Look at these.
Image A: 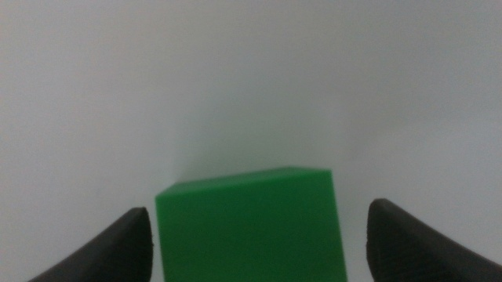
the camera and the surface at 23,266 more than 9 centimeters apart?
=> Yes
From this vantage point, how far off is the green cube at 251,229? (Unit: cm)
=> 11.1 centimeters
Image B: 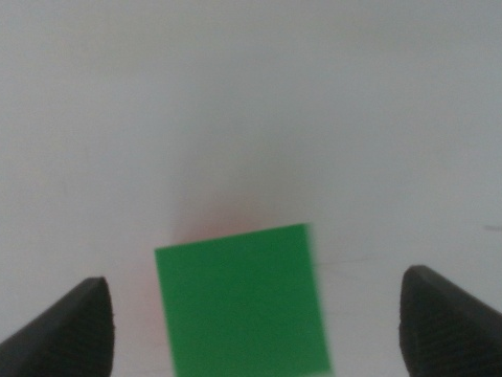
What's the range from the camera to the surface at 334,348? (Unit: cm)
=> 24.1 centimeters
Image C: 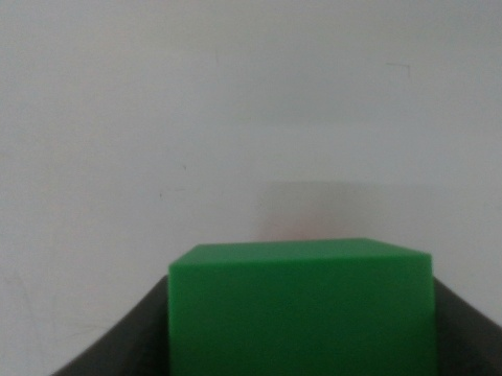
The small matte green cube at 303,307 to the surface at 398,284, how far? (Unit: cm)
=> 2.2 centimeters
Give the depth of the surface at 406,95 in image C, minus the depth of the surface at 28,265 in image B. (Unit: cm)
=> 4.1 centimeters
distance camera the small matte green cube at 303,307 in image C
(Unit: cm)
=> 10.2 centimeters
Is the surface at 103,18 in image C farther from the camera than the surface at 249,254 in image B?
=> Yes
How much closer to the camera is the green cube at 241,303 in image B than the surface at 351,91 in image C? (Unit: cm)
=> 13.3 centimeters
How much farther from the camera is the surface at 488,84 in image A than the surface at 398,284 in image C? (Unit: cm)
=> 7.1 centimeters
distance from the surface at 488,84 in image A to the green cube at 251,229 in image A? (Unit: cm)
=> 14.3 centimeters
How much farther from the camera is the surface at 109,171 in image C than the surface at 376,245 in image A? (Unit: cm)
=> 14.7 centimeters
